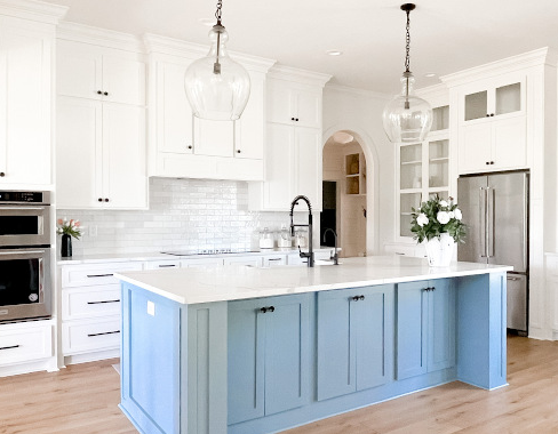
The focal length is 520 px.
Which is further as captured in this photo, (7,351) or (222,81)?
(7,351)

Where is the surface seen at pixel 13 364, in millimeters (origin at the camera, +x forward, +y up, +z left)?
(4092, -1144, 2048)

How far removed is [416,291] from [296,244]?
2.49 metres

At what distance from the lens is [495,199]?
5.50 metres

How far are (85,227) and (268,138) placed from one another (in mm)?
2115

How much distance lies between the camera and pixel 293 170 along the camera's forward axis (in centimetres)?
592

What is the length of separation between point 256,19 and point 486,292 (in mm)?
2863

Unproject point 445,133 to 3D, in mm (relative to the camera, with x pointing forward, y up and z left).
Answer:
(6486, 1064, -2109)

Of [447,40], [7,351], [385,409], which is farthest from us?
[447,40]

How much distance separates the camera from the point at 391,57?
5355mm

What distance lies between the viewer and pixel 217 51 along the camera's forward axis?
9.24 feet

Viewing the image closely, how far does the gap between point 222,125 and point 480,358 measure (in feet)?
10.6

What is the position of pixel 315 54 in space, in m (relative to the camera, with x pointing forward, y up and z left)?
(5.27, 1.66, -0.37)

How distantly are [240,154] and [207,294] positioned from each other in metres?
3.15

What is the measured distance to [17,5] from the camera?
13.3 feet

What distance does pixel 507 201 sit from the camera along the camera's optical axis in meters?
5.39

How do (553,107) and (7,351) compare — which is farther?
(553,107)

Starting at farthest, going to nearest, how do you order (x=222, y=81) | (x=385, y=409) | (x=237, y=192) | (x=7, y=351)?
(x=237, y=192), (x=7, y=351), (x=385, y=409), (x=222, y=81)

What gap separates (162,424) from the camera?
2667mm

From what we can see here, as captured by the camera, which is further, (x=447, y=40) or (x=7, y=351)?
(x=447, y=40)

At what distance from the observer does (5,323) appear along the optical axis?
4.01 metres

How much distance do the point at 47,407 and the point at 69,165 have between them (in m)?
2.12

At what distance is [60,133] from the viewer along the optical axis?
15.1ft
